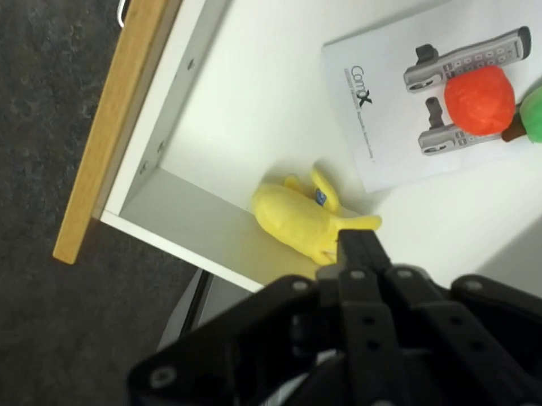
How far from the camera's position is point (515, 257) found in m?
0.400

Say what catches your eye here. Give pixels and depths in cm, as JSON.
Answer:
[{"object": "printed sheet", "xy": [366, 135], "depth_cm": 38.1}, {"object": "red toy", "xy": [479, 100], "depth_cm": 31.8}, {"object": "yellow plush toy", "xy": [293, 216], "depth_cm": 38.9}]

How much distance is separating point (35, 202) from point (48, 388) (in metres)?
1.206

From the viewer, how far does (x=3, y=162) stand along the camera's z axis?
1.402m

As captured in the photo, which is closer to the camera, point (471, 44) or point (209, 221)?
point (471, 44)

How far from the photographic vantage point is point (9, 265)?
167.0 centimetres

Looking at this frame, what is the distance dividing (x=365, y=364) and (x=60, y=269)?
1.784m

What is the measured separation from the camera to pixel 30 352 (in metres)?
1.982

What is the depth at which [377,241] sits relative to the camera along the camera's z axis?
6.06 inches

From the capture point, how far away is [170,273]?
1568 millimetres

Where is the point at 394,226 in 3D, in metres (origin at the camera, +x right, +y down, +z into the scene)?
(0.130, 0.025, 0.432)

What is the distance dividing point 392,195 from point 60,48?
3.661 ft

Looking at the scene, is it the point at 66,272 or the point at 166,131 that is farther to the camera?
the point at 66,272

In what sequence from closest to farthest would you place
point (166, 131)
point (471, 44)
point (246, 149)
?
point (471, 44), point (166, 131), point (246, 149)

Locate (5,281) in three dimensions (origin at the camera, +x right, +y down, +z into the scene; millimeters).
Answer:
(-1095, 323, 1727)

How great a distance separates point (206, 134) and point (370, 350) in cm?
34.5

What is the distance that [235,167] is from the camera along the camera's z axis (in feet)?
1.385

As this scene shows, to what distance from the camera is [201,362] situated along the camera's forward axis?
3.56 inches
